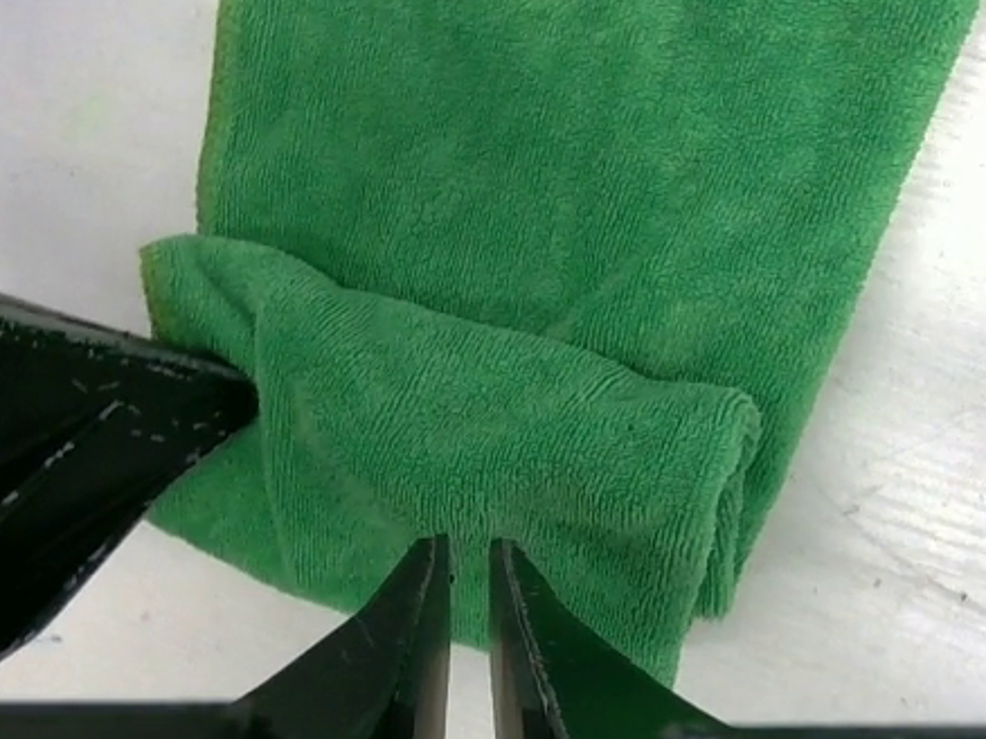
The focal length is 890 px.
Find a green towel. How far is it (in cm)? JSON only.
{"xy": [554, 163], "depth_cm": 18.5}
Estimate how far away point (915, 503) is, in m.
0.199
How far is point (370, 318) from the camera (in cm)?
18.7
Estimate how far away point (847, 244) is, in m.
0.170
